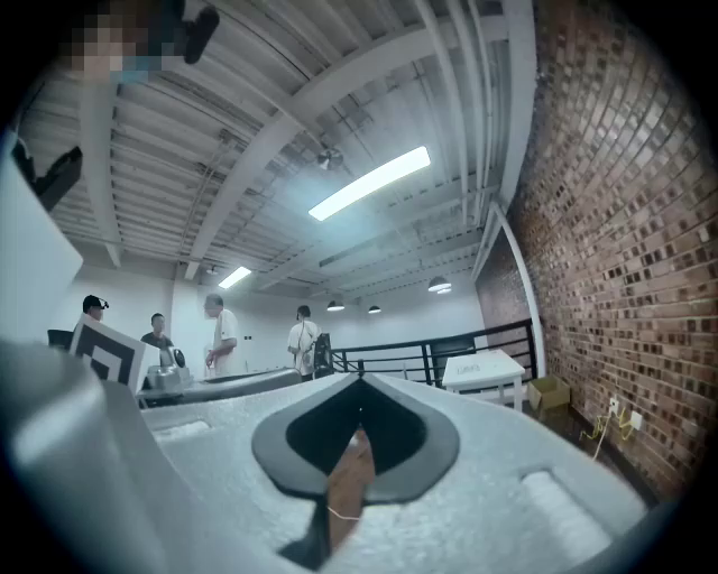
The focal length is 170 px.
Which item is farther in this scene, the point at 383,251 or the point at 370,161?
the point at 383,251

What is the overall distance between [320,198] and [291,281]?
3467 mm

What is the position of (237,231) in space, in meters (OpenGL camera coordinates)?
(-2.039, 0.944, -2.378)

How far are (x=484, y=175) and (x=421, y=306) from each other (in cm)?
600.2

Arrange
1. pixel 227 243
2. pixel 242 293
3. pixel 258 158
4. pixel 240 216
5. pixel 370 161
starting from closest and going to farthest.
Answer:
pixel 258 158 → pixel 370 161 → pixel 240 216 → pixel 227 243 → pixel 242 293

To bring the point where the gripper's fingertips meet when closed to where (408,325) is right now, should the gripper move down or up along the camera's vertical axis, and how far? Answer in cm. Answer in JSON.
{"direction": "down", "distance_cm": 157.1}

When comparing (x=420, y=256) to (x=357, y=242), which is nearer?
(x=357, y=242)

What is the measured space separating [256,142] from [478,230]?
171.18 inches

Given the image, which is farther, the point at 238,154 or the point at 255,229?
the point at 255,229

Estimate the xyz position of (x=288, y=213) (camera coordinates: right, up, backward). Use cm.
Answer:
(-106.6, 111.7, -230.3)

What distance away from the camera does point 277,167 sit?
1520 millimetres

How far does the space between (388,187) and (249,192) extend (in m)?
1.822

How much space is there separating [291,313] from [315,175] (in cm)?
433.0

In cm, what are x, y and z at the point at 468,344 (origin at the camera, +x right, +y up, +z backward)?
(462.9, -242.2, -638.3)

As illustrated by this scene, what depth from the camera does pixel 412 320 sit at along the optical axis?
7.091 m

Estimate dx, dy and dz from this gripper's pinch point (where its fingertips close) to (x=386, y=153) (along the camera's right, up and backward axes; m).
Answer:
(0.297, 1.563, -1.480)

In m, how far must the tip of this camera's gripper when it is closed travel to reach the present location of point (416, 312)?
7.407

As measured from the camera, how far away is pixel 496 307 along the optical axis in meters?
3.659

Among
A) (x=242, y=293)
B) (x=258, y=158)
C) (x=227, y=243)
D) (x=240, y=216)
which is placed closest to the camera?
(x=258, y=158)

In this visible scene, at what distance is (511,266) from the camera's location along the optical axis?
220.6 centimetres

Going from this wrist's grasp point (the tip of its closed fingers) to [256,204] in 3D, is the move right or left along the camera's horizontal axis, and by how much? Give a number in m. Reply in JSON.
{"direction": "left", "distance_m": 1.408}

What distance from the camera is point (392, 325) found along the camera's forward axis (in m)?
7.396

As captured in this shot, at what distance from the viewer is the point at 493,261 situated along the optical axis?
10.383 ft

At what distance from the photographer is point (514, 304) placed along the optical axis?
2.378 meters

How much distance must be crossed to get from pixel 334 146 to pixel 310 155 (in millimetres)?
273

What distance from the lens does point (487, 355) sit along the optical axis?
143.7cm

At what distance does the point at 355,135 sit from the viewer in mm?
1340
